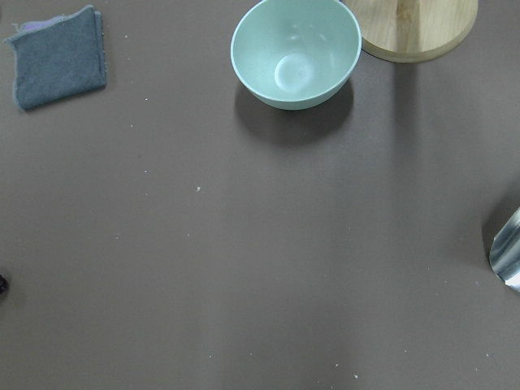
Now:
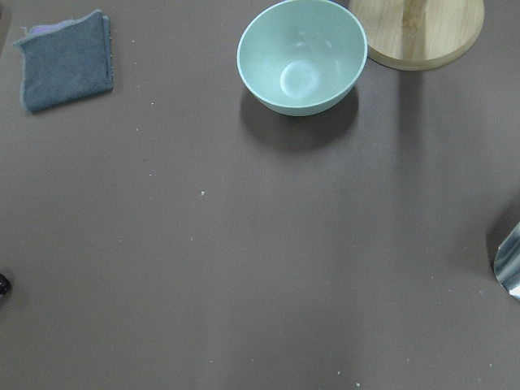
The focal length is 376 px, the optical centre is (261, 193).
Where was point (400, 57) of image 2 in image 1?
[394, 49]
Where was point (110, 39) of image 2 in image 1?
[102, 35]
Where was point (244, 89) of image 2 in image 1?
[238, 83]
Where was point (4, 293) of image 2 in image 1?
[1, 292]
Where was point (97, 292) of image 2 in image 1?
[95, 289]
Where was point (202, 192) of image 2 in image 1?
[198, 188]
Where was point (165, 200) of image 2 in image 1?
[161, 196]
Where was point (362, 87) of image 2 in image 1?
[357, 80]
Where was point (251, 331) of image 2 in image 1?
[249, 325]
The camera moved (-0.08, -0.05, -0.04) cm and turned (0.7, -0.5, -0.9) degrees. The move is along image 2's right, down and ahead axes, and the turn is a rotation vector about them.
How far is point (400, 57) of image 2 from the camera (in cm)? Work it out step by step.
Match in image 1: (394, 49)
Lens distortion: small
With the camera's turn undone = (394, 49) rotated by (-0.7, 0.5, 0.9) degrees = (399, 56)
Shift in x = 399 − 400 = -1 px, too small to triangulate
Depth by eye ≈ 41.8 cm
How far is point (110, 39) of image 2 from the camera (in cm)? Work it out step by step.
Match in image 1: (102, 35)
Lens distortion: small
With the camera's turn undone = (102, 35) rotated by (-0.7, 0.5, 0.9) degrees = (109, 39)
Shift in x = 109 − 110 = -1 px, too small to triangulate
Depth by eye ≈ 50.5 cm
